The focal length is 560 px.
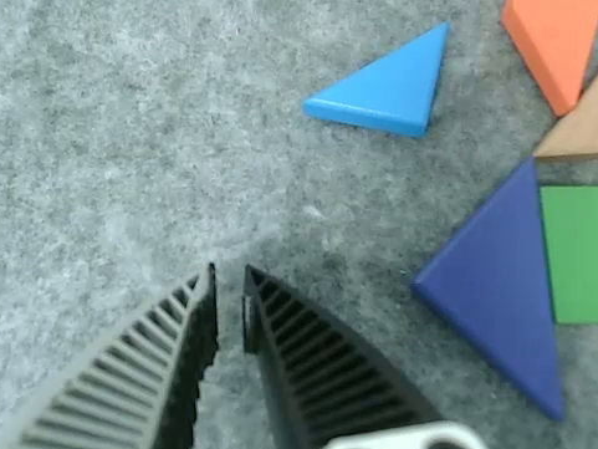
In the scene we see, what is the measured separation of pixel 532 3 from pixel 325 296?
0.098 metres

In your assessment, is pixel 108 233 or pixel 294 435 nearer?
pixel 294 435

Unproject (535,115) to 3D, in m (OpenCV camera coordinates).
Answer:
(0.066, -0.031, 0.162)

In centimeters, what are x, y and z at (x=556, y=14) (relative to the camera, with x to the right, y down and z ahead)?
(7.1, -5.8, 15.7)

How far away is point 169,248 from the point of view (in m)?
0.155

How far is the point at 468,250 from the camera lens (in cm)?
14.5

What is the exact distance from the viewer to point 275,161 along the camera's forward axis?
6.23 inches

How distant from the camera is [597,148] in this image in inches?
6.05

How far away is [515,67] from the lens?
0.164m

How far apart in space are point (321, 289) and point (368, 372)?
2.29 inches

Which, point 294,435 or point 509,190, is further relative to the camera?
point 509,190

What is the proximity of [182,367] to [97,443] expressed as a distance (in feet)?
0.075

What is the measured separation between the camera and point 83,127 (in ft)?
0.516

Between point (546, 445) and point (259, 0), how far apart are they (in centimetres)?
14.3

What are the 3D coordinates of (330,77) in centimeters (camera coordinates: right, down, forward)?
(0.9, -4.2, 16.1)

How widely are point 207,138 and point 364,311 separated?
65 mm

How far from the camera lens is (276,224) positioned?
15.6 cm

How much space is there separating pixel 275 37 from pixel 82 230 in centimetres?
7.8

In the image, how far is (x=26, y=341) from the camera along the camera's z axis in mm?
150

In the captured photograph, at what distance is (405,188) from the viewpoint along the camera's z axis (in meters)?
0.158
